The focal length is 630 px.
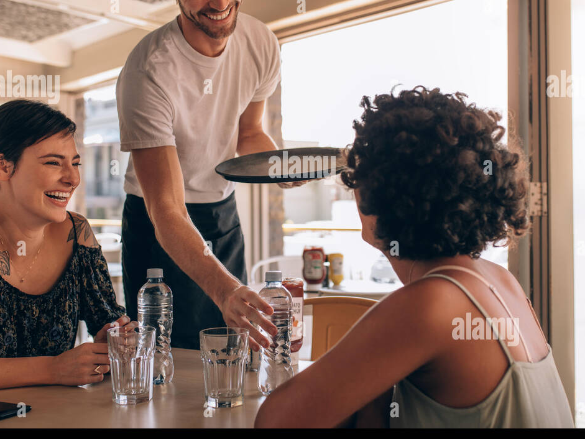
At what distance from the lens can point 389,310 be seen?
0.89 meters

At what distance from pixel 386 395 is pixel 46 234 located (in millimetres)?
1031

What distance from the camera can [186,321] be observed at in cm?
182

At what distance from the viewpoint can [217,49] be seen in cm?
184

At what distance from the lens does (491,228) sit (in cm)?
104

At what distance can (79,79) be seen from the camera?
5.76 meters

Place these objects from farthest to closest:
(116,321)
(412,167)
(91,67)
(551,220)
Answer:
(91,67)
(551,220)
(116,321)
(412,167)

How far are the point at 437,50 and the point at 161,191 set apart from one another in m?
2.23

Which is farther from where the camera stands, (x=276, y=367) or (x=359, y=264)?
(x=359, y=264)

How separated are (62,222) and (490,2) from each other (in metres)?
2.35

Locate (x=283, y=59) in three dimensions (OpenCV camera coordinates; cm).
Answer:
(-6, -104, 408)

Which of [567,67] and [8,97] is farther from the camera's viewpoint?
[8,97]

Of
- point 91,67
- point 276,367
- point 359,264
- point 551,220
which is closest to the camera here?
point 276,367

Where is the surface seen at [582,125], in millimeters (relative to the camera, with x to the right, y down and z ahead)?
(999, -324, 2155)

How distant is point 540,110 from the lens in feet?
6.49

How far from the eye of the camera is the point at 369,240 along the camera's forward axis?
1.13 meters

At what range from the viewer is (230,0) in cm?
169

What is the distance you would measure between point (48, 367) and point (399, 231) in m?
0.74

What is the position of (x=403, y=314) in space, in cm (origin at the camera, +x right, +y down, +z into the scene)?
(15, 13, 88)

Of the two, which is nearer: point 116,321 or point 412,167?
point 412,167

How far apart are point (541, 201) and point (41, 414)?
1559 mm

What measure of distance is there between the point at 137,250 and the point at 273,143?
0.52 metres

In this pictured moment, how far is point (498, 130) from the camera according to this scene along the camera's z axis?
106 cm
